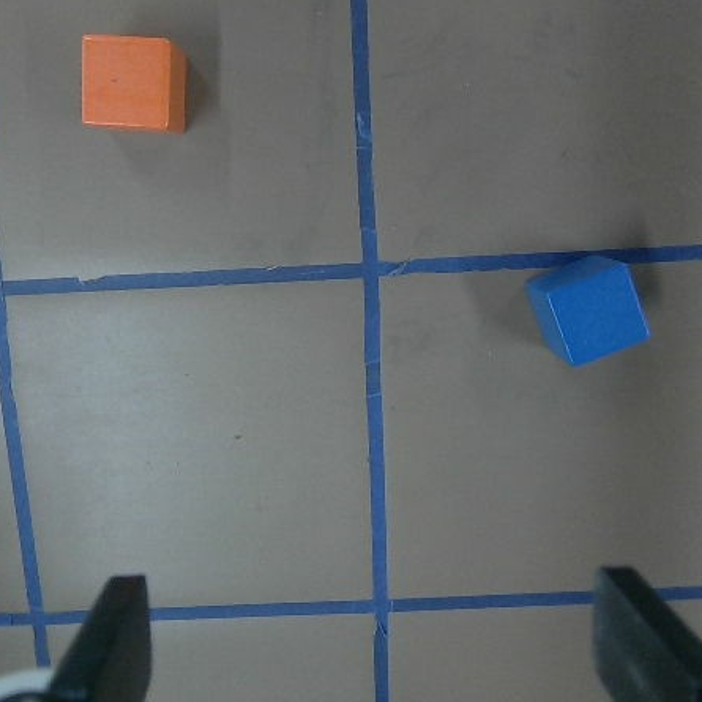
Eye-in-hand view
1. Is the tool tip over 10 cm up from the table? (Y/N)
Y.
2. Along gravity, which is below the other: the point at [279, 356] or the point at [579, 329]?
point at [279, 356]
